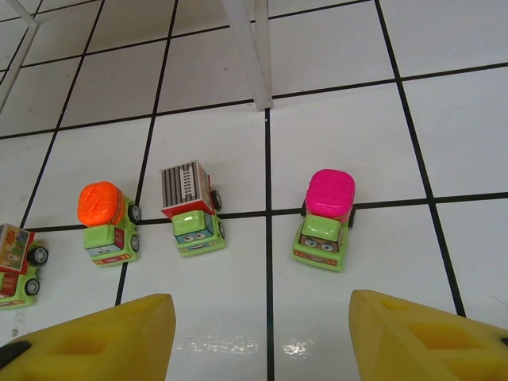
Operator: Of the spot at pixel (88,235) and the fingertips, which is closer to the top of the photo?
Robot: the spot at pixel (88,235)
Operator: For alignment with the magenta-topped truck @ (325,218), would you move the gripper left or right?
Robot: right
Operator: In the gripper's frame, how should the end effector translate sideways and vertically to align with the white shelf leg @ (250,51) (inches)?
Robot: 0.2in left and 2.5in up
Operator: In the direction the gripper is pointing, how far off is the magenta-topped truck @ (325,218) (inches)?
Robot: ~3.0in
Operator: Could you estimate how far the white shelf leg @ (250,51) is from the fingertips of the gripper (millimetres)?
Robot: ~162mm
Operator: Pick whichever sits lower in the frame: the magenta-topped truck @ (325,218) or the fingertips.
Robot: the fingertips
